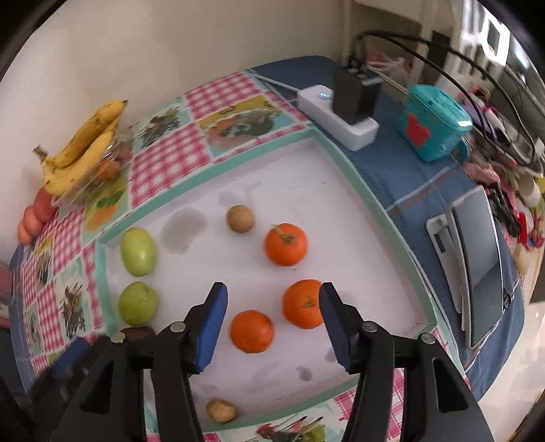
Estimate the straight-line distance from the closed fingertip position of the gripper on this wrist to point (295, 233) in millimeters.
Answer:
53

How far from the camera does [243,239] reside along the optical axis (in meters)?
0.197

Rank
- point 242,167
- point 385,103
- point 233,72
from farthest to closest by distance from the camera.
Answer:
point 233,72
point 385,103
point 242,167

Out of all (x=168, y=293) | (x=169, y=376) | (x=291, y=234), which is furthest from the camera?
(x=168, y=293)

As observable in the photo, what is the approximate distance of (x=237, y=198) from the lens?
0.213 metres

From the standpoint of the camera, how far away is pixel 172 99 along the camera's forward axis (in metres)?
0.322

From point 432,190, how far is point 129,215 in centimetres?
35.3

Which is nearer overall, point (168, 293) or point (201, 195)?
point (168, 293)

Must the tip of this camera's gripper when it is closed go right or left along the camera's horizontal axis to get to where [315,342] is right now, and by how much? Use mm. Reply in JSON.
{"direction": "right", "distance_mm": 36}

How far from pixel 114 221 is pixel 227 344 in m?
0.217

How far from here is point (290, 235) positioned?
16.0cm

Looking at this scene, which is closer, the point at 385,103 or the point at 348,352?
the point at 348,352

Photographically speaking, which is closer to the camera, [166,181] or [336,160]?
[336,160]

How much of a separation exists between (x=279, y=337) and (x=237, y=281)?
0.062m

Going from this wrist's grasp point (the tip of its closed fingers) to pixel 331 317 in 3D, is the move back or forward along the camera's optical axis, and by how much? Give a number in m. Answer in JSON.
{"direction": "back", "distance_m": 0.040}

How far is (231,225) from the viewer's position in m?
0.187

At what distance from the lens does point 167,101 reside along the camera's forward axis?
32.3cm

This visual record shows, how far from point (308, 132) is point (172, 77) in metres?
0.317

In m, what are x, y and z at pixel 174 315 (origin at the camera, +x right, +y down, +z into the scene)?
(-0.095, 0.080, 0.178)

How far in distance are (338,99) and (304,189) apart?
11.7 cm

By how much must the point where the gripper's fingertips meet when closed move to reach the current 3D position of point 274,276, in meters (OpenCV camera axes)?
(0.001, 0.002, 0.052)

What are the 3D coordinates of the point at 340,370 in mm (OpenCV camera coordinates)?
(60, 120, 147)

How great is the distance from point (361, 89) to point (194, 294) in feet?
0.852

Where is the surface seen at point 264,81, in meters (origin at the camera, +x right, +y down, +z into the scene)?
(-0.013, -0.276, 0.305)

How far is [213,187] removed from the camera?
21.7cm

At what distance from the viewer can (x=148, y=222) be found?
0.211 m

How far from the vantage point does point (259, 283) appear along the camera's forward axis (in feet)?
0.594
